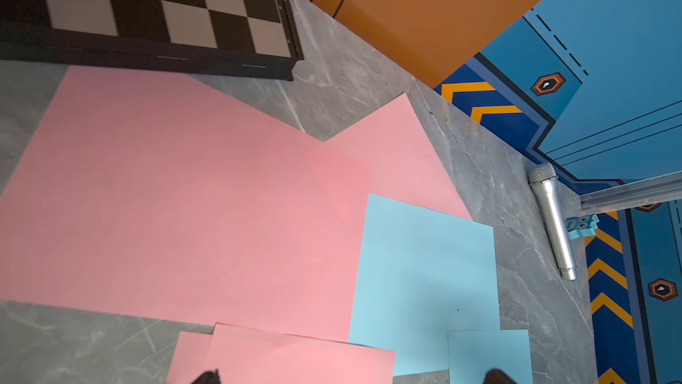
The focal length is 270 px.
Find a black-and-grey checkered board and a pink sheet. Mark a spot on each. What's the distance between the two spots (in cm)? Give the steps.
Black-and-grey checkered board: at (217, 18), depth ~ 25.3 cm
Pink sheet: at (165, 210), depth ~ 24.0 cm
Difference across the image ~ 17.2 cm
Depth difference = 25.3 - 24.0 = 1.3 cm
Distance = sqrt(difference across the image**2 + depth difference**2) = sqrt(17.2**2 + 1.3**2) = 17.2 cm
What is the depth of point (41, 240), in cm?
19.8
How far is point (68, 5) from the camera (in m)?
0.198
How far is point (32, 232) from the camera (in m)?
0.196
